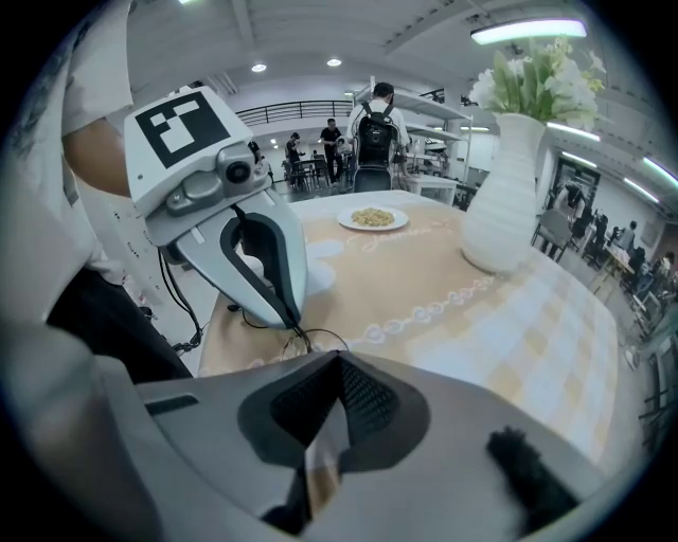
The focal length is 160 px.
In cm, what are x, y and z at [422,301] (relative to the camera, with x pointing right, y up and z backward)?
(8.3, -3.0, -15.5)

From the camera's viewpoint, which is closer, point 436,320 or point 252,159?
point 252,159

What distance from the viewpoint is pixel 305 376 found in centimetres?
7.0

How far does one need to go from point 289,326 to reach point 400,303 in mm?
108

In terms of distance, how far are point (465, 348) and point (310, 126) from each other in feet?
19.609

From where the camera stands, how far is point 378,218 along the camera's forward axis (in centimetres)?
31.3

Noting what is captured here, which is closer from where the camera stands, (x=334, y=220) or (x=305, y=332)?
(x=305, y=332)

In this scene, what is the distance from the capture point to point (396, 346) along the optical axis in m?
0.119

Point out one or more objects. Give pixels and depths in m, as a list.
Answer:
- tan patterned tablecloth [446,308]: 0.143 m

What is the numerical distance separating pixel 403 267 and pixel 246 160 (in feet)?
0.654

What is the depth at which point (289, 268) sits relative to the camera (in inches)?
4.80

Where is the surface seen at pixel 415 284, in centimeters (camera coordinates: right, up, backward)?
(8.5, -1.4, -17.5)

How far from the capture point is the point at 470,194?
2.141 m

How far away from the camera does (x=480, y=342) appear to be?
0.357 ft

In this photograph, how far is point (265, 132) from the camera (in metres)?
3.764

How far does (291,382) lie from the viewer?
0.199 feet

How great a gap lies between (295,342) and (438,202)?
57.3 centimetres

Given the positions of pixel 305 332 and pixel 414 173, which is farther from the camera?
pixel 414 173
